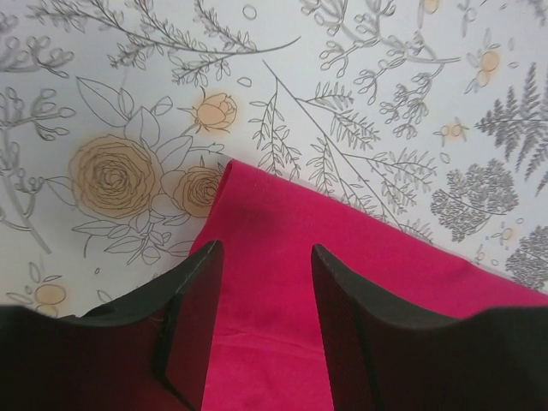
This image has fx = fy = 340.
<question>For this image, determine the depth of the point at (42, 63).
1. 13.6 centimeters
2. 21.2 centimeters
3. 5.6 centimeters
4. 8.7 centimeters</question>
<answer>1. 13.6 centimeters</answer>
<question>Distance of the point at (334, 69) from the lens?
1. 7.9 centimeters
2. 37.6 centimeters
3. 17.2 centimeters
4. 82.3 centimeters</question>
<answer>3. 17.2 centimeters</answer>
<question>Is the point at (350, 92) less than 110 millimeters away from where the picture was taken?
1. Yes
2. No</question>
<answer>2. No</answer>
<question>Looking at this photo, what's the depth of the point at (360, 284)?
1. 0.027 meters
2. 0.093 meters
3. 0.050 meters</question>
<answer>2. 0.093 meters</answer>
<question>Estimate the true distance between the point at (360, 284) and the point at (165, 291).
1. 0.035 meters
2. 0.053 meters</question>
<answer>2. 0.053 meters</answer>
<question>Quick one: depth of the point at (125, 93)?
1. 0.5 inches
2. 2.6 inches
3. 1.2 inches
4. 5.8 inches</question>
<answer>4. 5.8 inches</answer>
